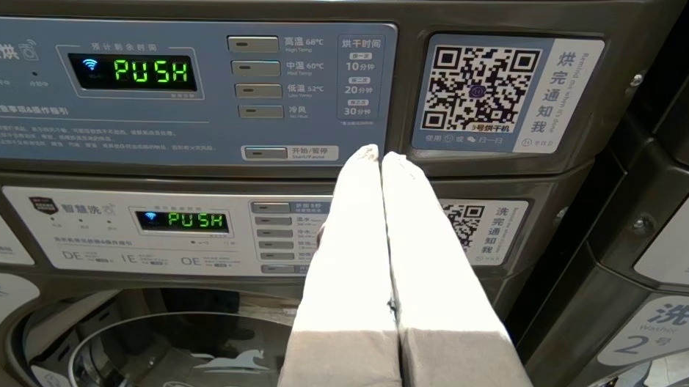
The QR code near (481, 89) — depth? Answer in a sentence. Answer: The range from the camera to the QR code near (481, 89) is 29.3 cm.
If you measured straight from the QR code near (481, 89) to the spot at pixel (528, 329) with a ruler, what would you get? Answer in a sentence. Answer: The segment joining the QR code near (481, 89) and the spot at pixel (528, 329) has a length of 42.2 cm.
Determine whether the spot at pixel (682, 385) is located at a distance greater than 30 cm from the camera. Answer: yep
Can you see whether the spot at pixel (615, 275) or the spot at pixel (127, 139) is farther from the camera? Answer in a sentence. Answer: From the camera's viewpoint, the farther of the spot at pixel (615, 275) and the spot at pixel (127, 139) is the spot at pixel (615, 275).
